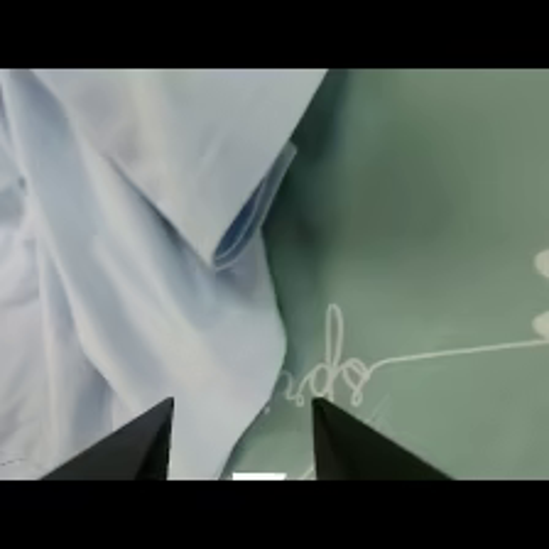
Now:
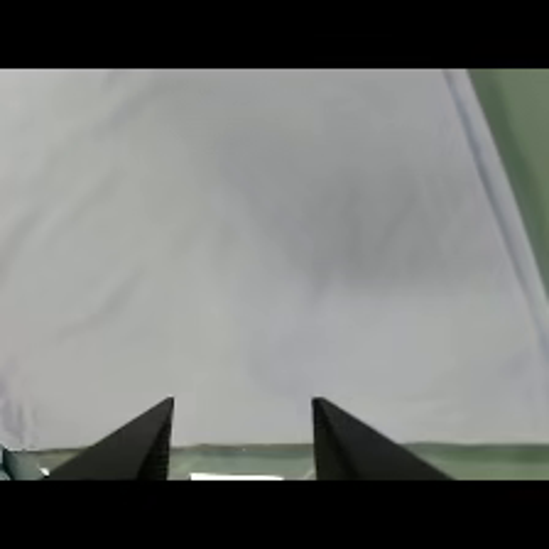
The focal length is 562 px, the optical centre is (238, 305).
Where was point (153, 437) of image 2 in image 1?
on the gripper
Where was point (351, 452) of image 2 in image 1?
on the gripper
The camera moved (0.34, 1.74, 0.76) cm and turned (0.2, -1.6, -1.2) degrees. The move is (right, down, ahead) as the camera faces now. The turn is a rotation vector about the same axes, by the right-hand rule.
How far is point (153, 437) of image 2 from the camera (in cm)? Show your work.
Same point in image 1: it moves with the camera, so can't triangulate
Depth by eye: about 16.1 cm
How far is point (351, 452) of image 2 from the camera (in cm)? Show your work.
Same point in image 1: it moves with the camera, so can't triangulate
Depth by eye: about 15.3 cm
